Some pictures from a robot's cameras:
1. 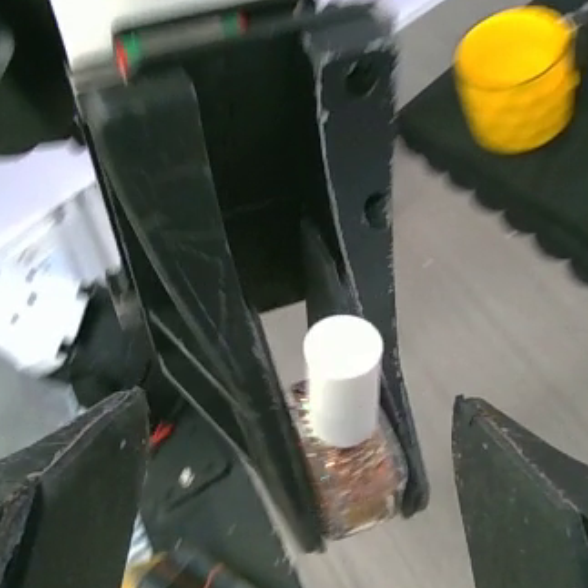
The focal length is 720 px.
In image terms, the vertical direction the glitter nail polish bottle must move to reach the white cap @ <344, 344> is up.
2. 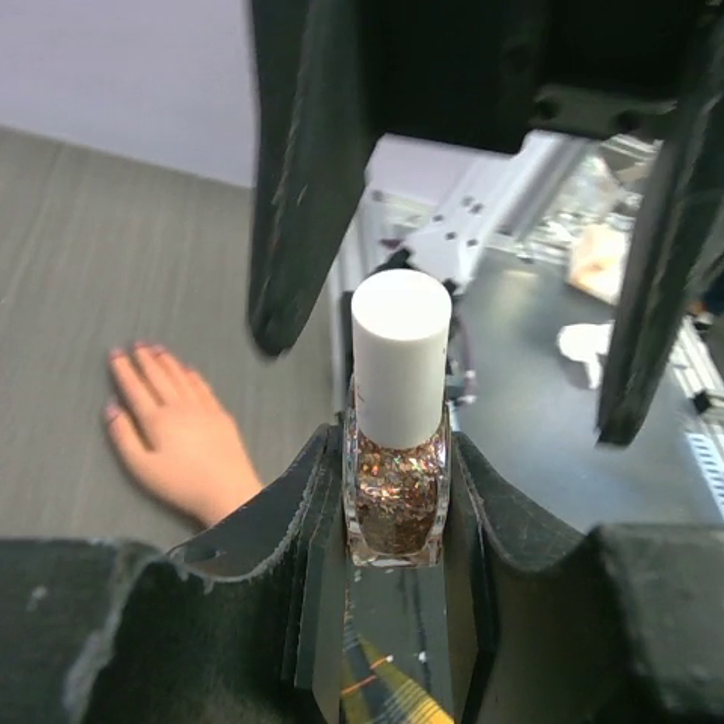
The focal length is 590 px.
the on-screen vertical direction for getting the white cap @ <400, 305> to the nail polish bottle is down
